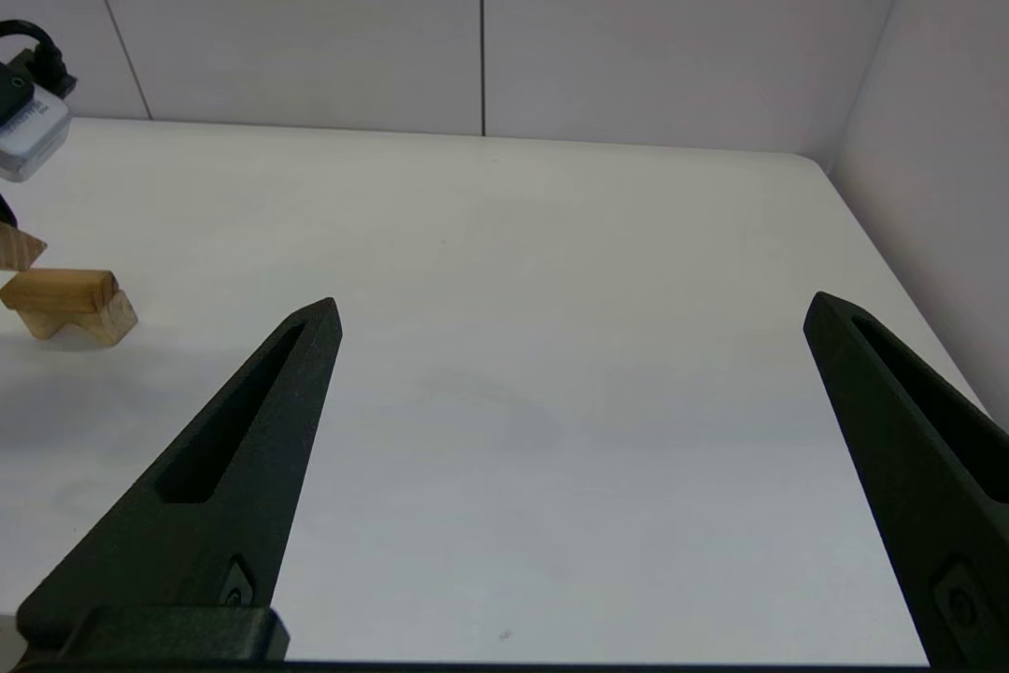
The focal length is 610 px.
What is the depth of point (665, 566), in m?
0.31
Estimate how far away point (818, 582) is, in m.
0.30
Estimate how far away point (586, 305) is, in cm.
46.5
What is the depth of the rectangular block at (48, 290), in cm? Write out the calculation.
Actual size ≈ 8.1 cm
Edges: (0, 289), (116, 292)
Size in the image = √((116 - 0)² + (292 - 289)²) = 116 px
Depth = focal length · actual size / size in the image = 610 · 8.1 / 116 = 42.6 cm
